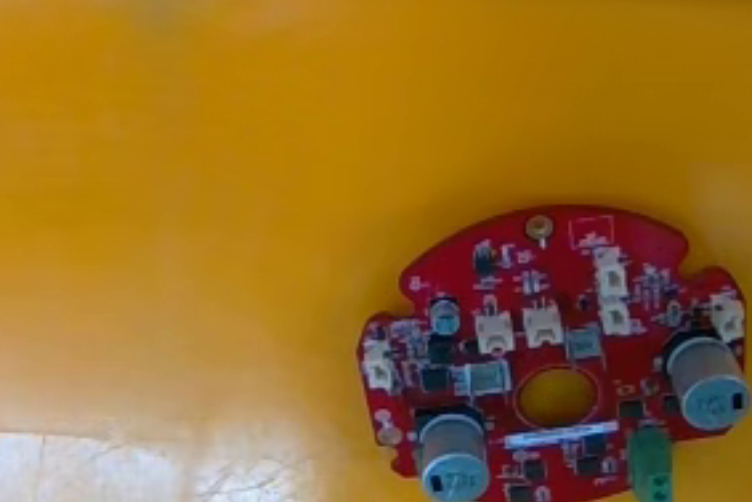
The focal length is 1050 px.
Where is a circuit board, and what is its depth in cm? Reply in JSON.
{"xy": [487, 325], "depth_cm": 24.5}
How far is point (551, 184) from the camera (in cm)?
24.6
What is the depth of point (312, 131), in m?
0.241
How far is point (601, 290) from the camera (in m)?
0.241
